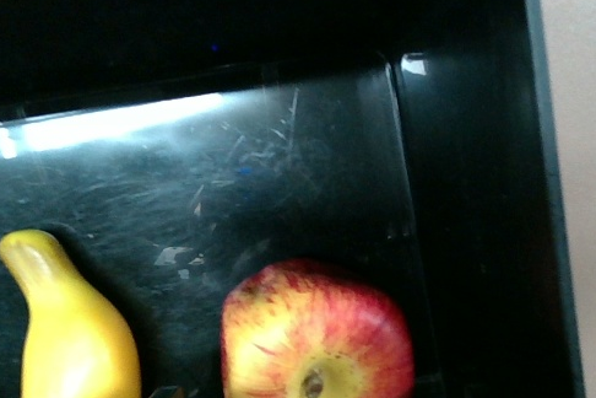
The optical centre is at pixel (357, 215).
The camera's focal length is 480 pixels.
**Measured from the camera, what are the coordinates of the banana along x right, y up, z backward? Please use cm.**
[-9.7, -5.4, -16.5]

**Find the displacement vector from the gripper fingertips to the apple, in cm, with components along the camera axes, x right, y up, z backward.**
[-0.3, 2.1, 1.1]

